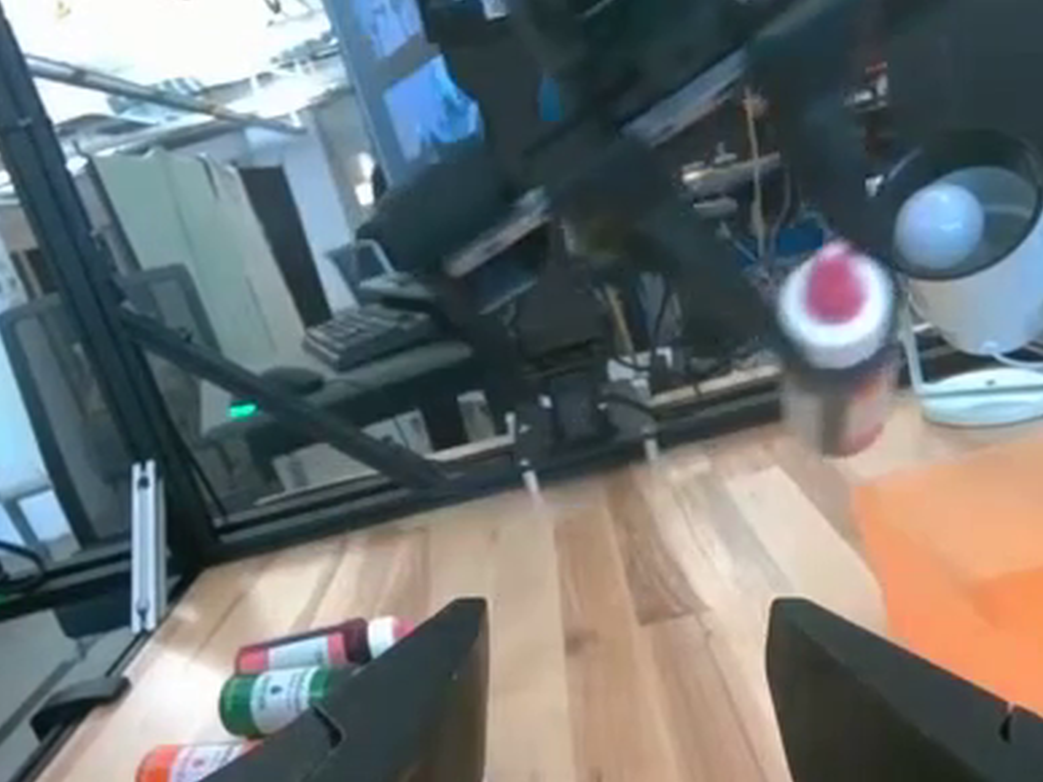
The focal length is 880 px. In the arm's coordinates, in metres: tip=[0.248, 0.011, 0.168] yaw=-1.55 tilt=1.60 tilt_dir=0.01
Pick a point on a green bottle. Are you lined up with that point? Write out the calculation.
Green bottle: at (264, 700)
Where the gripper would land if it went straight down: below the picture
Gap right in the picture ≈ -0.198 m
Gap up in the picture ≈ 0.302 m
Picture right, in the arm's axes = (cos(yaw), sin(yaw)) = (cos(-1.55), sin(-1.55)) = (0.021, -1.000)
Picture up, in the arm's axes = (-sin(yaw), cos(yaw)) = (1.000, 0.021)
Move = gap right * picture right + gap up * picture up = -0.198 * (0.021, -1.000) + 0.302 * (1.000, 0.021) = (0.298, 0.204) m
Target = tip + move = (0.248, 0.011) + (0.298, 0.204) = (0.546, 0.215) m
Length of the move = sqrt(0.298^2 + 0.204^2) = 0.361 m
Lined up (within 0.02 m)? 0.361 >= 0.02, so no
